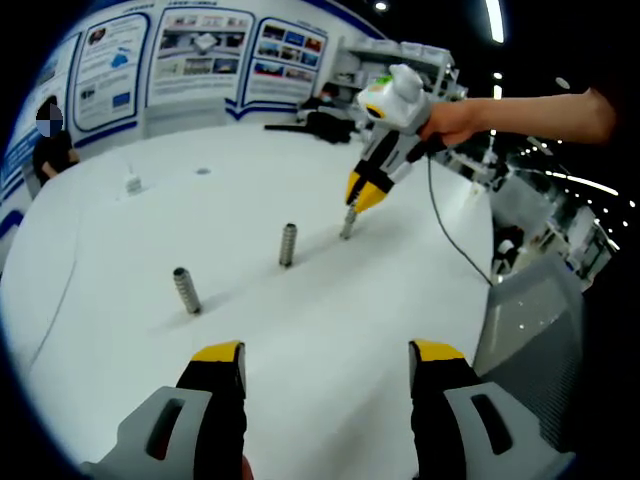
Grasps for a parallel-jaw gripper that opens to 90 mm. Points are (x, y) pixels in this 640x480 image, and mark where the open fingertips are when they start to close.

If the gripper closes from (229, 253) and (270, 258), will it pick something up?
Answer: No

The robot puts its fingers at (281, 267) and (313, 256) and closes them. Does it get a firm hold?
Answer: No

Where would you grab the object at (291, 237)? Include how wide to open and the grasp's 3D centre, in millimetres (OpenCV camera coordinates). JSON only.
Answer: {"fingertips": [[268, 244], [307, 250]], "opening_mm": 46, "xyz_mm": [-42, 3, 241]}

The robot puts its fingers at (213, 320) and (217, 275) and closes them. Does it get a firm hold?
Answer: No

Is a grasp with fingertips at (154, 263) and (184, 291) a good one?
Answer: No

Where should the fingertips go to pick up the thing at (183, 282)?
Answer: [[169, 313], [208, 276]]

